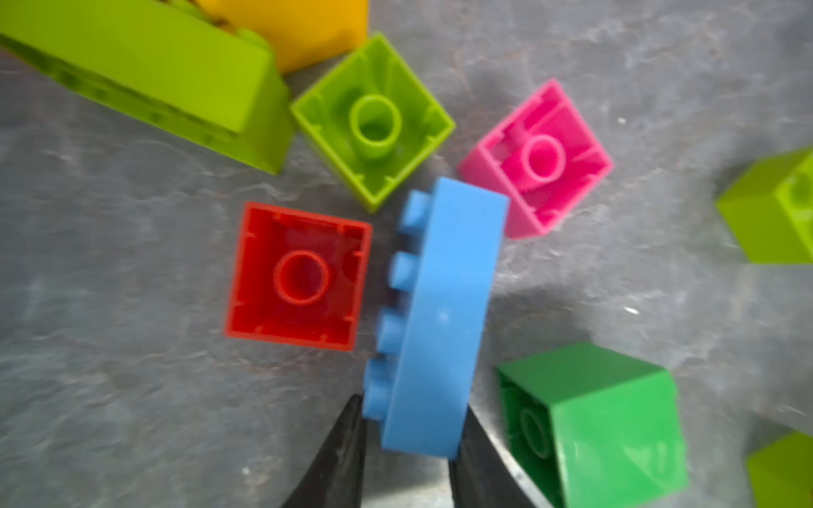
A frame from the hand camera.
Input: Within 4 centimeters, is the end effector aimed at the pink brick located at (540, 159)? Return a boolean.
Output: False
Input: Determine the axial distance between the fingertips and the pink brick located at (540, 159).
Output: About 3.3 centimeters.
Input: fingertips to the blue oblong plastic brick located at (416, 382), full move in tool frame pls
Output: Right by 0.3 centimeters, up by 3.1 centimeters and back by 1.4 centimeters.
Input: how far left or right do the fingers have to go to be in line with the green brick located at (597, 445)
Output: Right by 5.3 centimeters.
